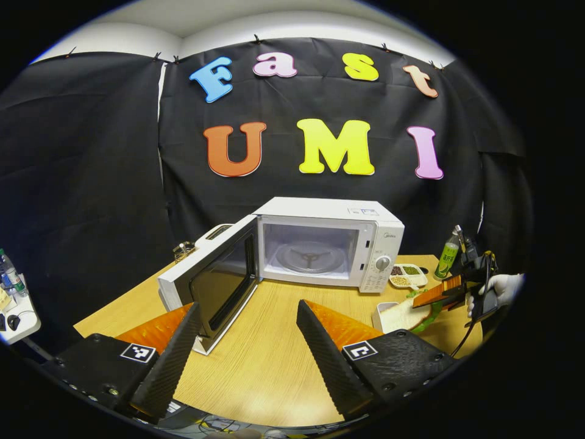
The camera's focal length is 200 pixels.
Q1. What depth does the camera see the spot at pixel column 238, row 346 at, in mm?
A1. 318mm.

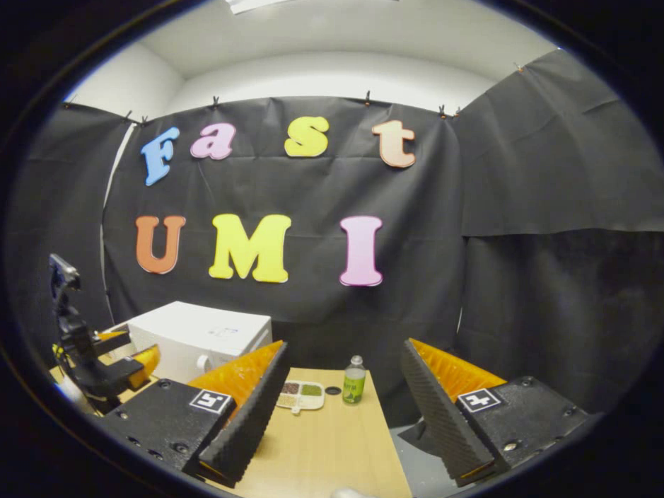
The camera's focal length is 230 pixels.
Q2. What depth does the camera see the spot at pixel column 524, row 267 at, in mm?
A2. 526mm.

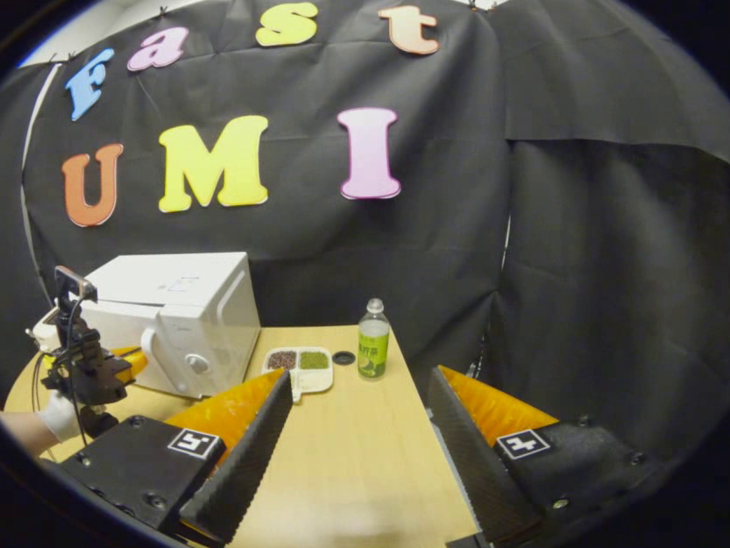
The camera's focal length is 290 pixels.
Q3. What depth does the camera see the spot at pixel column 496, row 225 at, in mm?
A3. 803mm.

